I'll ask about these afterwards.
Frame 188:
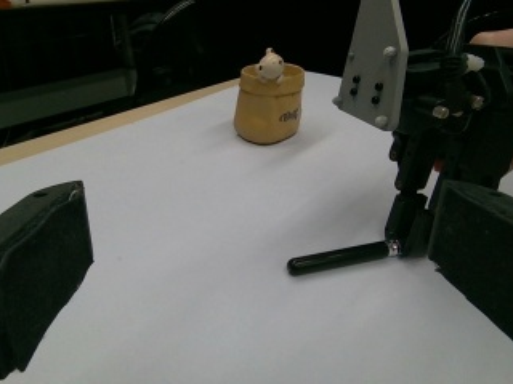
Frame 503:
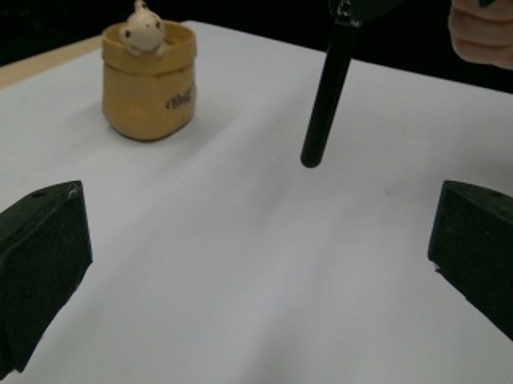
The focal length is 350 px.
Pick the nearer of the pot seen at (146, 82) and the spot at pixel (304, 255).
The spot at pixel (304, 255), it seems.
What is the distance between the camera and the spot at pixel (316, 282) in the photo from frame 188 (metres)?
Somewhere near 0.240 m.
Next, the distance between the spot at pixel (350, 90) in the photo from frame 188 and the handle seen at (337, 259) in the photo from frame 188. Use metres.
~0.114 m
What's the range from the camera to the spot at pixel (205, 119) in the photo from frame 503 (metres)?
About 0.337 m from the camera.
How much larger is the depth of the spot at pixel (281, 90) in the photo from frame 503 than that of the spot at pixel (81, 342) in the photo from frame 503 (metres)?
0.240 m behind.
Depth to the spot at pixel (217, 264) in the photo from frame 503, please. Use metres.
The depth is 0.209 m.
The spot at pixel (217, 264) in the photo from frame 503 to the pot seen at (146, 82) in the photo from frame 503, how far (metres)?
About 0.151 m, straight-line.
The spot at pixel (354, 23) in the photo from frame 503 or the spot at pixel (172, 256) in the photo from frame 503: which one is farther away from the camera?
The spot at pixel (172, 256) in the photo from frame 503 is farther.
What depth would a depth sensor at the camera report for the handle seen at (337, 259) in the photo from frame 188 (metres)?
0.248 m.
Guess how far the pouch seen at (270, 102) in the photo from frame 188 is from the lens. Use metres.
Around 0.392 m.
